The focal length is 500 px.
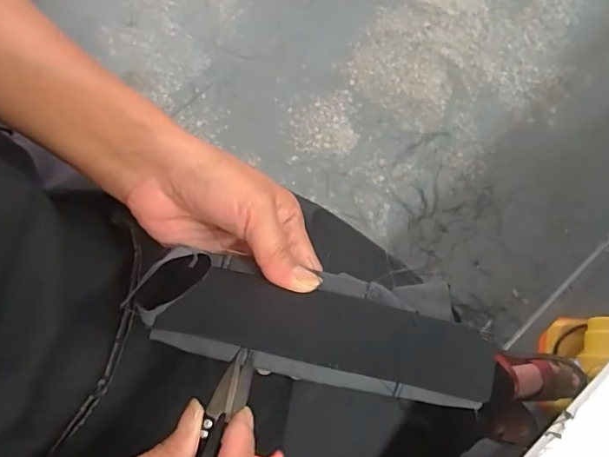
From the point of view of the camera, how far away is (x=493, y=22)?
1.278 m

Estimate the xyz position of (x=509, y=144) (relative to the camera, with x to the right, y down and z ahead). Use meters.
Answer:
(0.504, -0.206, 1.206)

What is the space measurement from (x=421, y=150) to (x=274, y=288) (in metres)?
1.011

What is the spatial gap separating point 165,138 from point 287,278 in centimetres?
9.4

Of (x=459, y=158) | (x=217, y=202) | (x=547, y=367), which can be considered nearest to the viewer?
(x=217, y=202)

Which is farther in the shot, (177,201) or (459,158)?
(459,158)

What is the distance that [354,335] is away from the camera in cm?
25.4

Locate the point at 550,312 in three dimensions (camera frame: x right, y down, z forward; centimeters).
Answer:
(49.0, 16.7, 97.1)

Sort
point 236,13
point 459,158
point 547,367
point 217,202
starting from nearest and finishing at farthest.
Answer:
point 217,202 → point 547,367 → point 459,158 → point 236,13

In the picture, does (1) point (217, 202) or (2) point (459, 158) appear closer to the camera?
(1) point (217, 202)

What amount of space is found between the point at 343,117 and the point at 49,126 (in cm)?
101.8

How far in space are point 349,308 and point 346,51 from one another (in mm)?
1163

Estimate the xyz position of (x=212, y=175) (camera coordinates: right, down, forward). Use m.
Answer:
(-0.044, -0.026, 0.249)

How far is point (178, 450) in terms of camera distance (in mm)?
237

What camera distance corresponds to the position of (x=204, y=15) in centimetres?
136.7

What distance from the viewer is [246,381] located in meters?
0.250

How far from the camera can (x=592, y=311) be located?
0.944 m

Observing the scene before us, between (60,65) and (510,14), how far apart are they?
4.284 feet

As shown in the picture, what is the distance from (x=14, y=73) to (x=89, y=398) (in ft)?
0.613

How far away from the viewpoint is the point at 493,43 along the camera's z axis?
1.256 meters

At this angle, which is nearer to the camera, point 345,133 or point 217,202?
point 217,202

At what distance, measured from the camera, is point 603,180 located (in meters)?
1.158

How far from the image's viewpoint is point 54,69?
268 mm
